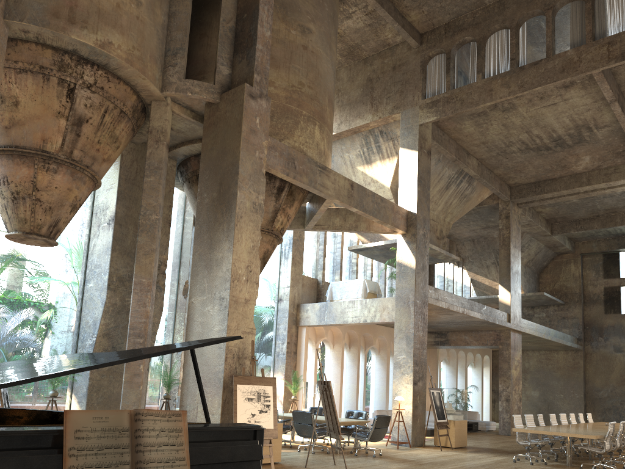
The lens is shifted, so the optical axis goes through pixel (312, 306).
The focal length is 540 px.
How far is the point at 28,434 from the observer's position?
140cm

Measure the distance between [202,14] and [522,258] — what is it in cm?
1949

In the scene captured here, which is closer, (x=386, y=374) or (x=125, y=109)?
(x=125, y=109)

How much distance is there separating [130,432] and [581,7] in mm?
15208

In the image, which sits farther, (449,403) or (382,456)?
(449,403)

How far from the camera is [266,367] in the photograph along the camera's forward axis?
61946mm

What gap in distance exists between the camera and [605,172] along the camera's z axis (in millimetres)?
18485

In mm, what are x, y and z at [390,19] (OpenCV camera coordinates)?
(2071, -7655, 14273)

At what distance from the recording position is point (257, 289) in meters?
9.07

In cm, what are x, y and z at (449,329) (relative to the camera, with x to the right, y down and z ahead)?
(531, 87, 2077)

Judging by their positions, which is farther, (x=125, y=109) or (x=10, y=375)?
(x=125, y=109)

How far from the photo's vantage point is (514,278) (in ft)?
67.1

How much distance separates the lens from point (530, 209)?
2264 centimetres

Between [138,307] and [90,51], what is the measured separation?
405cm

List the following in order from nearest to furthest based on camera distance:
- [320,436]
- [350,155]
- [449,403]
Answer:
1. [320,436]
2. [350,155]
3. [449,403]

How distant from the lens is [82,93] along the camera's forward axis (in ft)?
28.2

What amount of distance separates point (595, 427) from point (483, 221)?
1193cm

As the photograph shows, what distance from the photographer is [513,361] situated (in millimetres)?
19865

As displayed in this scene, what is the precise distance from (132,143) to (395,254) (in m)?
10.3

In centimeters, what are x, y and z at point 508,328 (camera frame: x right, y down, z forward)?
(711, 77, 1944)

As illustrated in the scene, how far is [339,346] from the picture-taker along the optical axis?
61.6 feet

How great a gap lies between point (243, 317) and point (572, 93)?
1115 cm

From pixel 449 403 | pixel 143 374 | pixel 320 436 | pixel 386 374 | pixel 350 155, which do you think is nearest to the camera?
pixel 143 374
